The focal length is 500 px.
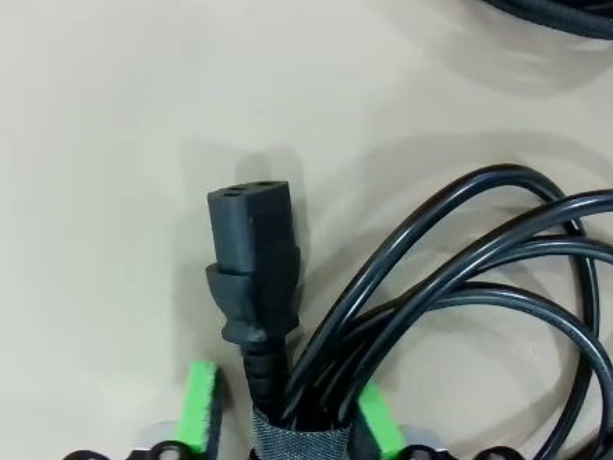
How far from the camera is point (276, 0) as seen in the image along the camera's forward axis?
0.435 feet

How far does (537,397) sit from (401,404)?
0.049 metres

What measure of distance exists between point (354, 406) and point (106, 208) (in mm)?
93

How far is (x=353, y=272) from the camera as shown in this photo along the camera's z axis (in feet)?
0.487

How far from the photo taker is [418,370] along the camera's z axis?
6.10 inches

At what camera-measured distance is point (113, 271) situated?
15.0 cm

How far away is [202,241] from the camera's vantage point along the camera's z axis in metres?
0.148

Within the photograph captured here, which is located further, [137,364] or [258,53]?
[137,364]

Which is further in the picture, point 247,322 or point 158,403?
point 158,403

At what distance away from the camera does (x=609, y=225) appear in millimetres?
143

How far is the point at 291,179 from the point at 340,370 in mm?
55

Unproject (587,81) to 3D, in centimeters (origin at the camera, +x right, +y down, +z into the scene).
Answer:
(8.6, -4.6, 13.4)

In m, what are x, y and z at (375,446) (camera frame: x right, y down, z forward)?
(0.017, 0.050, 0.111)

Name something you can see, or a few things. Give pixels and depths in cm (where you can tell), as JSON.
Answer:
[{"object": "power cord", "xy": [374, 311]}, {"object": "strap", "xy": [296, 442], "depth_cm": 13.0}]

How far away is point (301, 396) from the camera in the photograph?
0.438 feet

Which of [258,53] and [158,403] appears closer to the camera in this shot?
[258,53]

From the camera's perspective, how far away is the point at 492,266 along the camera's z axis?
0.134 meters

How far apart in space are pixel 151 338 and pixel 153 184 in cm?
4.9
